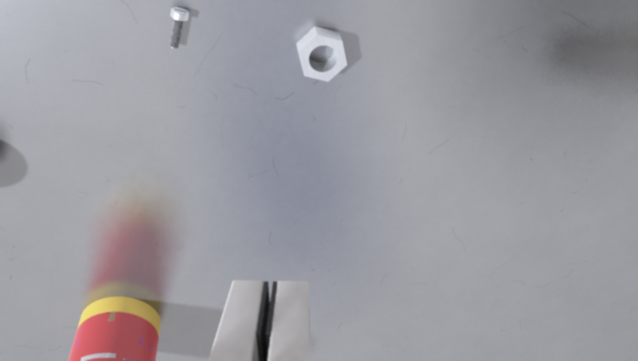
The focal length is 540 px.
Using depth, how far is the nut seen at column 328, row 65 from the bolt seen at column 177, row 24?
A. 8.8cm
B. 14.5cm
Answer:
A. 8.8cm
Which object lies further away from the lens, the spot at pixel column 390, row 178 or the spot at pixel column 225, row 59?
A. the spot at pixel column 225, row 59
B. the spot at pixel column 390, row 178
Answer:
B. the spot at pixel column 390, row 178
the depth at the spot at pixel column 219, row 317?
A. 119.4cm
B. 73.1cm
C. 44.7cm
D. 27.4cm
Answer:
C. 44.7cm
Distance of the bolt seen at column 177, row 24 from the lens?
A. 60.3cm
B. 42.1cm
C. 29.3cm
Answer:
C. 29.3cm
